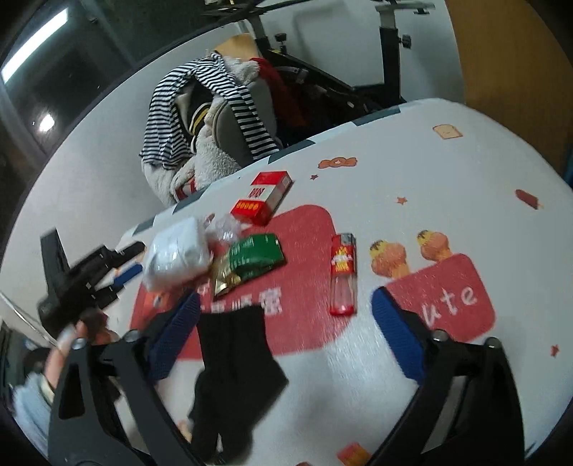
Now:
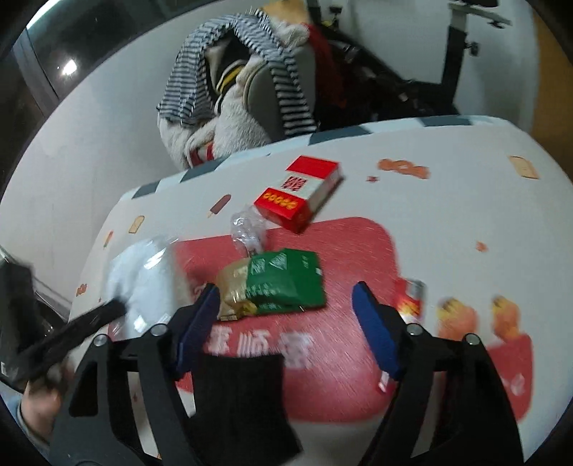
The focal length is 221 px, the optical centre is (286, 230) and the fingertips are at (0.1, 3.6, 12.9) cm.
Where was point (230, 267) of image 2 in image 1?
[218, 259]
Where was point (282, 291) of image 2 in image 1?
[253, 259]
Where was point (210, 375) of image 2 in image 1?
[210, 333]
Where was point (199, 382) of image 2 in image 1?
[203, 338]
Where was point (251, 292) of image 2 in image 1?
[233, 266]
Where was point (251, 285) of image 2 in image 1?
[233, 262]
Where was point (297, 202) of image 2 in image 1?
[258, 204]
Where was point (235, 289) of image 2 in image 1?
[223, 269]
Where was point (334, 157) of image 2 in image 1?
[284, 168]
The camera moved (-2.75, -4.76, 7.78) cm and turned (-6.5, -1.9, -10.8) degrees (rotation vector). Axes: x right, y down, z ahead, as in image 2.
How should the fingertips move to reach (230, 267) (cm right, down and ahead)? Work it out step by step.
Match in image 1: (218, 259)
Lens distortion: small
With the camera's turn undone = (218, 259) rotated by (6.5, 1.9, 10.8) degrees = (224, 221)
Disparity in y = 221 - 267 = -46 px
Pixels from centre = 221 - 230 = -9 px
Depth = (focal length × move down - pixels from centre × move ahead) / disparity = (221 × (-4.76) - (-9) × 7.78) / (-46) = (-1051.96 - (-70.02)) / (-46) = -981.94 / (-46) = 21.3 cm
Right of the camera ≈ -5.7 cm
Down from the camera ≈ 3.8 cm
From the fingertips = (right, down, depth) - fingertips = (-5.7, 3.8, 21.3) - (0.1, 3.6, 12.9) = (-5.8, 0.2, 8.4) cm
Between the fingers? no
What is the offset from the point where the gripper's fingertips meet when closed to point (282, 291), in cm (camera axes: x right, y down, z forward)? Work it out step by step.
Match in image 1: (253, 259)
Lens distortion: small
With the camera's turn undone = (253, 259) rotated by (6.5, 1.9, 10.8) degrees = (258, 228)
Disparity in y = 228 - 291 = -63 px
Pixels from centre = 228 - 230 = -2 px
Depth = (focal length × move down - pixels from centre × move ahead) / disparity = (221 × (-4.76) - (-2) × 7.78) / (-63) = (-1051.96 - (-15.56)) / (-63) = -1036.4 / (-63) = 16.5 cm
Right of the camera = (x - centre x) × depth / focal length = (282 - 286) × 16.5 / 221 = -0.3 cm
Down from the camera = (y - centre y) × depth / focal length = (291 - 230) × 16.5 / 221 = 4.6 cm
From the fingertips = (right, down, depth) - fingertips = (-0.3, 4.6, 16.5) - (0.1, 3.6, 12.9) = (-0.4, 1.0, 3.6) cm
Between the fingers? no
